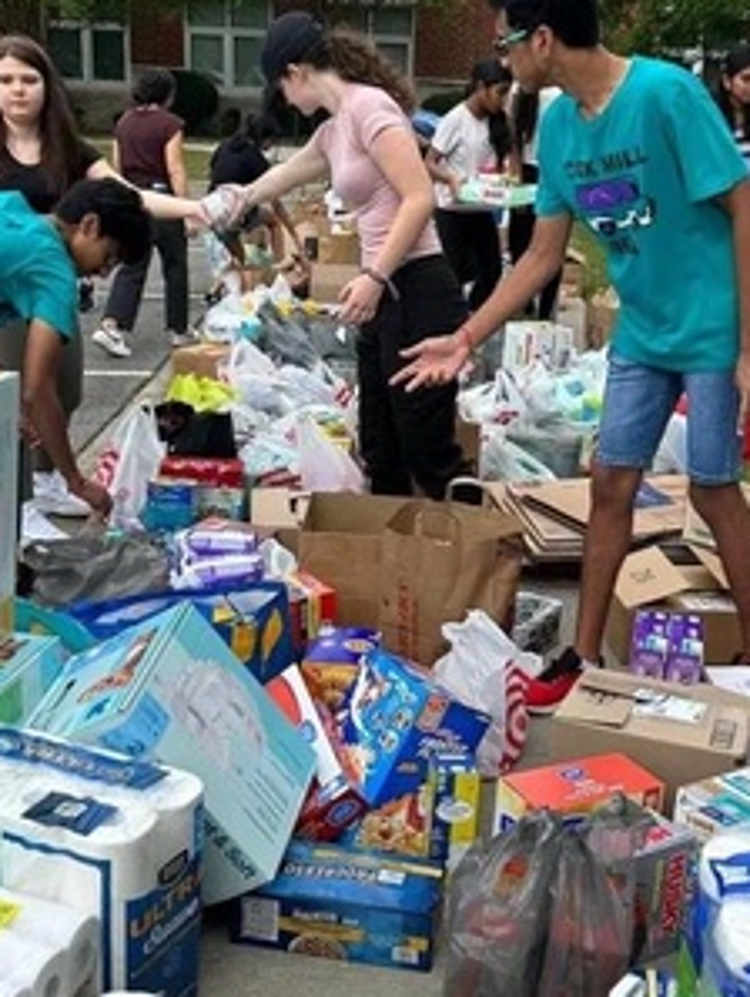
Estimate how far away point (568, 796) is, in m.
3.094
